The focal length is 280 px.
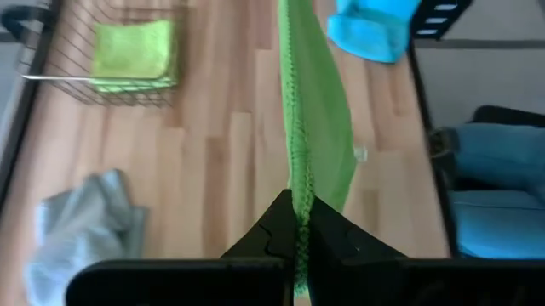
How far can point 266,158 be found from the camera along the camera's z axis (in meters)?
0.489

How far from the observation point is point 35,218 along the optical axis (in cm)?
43.7

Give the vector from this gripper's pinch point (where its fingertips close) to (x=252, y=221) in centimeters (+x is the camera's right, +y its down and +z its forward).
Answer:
(-4.6, 8.9, 34.4)

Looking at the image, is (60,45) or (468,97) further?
(468,97)

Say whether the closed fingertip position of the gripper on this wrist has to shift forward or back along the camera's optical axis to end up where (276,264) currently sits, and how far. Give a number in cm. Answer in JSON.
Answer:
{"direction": "back", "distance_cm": 7.5}

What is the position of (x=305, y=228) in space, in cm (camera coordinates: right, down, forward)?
(0.9, 2.2, 8.5)

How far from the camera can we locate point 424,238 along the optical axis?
458 millimetres

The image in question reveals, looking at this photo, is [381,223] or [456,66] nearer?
[381,223]

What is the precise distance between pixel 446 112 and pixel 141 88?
1533 millimetres

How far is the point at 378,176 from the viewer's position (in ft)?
1.602

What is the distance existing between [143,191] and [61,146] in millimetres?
171

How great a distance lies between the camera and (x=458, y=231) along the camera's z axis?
46.6cm

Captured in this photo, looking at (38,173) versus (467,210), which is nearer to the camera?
(38,173)

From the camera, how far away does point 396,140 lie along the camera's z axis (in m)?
0.512

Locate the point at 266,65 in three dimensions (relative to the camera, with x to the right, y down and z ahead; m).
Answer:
(-0.015, -0.181, 0.550)

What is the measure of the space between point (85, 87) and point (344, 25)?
0.520 meters

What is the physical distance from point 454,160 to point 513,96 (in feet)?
5.073

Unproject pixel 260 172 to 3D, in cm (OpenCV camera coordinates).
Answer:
(-2.5, 3.0, 48.0)

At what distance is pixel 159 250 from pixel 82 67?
384 millimetres

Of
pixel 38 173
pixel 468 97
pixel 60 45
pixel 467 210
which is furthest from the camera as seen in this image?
pixel 468 97

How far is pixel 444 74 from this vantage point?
5.158 ft

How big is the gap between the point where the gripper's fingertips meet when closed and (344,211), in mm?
380

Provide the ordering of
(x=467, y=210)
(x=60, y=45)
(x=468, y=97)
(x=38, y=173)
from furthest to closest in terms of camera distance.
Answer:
(x=468, y=97), (x=467, y=210), (x=60, y=45), (x=38, y=173)

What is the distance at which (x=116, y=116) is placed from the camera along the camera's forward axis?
50.0cm

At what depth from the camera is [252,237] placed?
0.067m

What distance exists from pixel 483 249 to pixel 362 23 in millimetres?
563

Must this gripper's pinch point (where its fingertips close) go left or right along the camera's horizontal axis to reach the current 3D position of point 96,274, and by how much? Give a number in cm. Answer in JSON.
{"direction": "left", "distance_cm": 3.3}
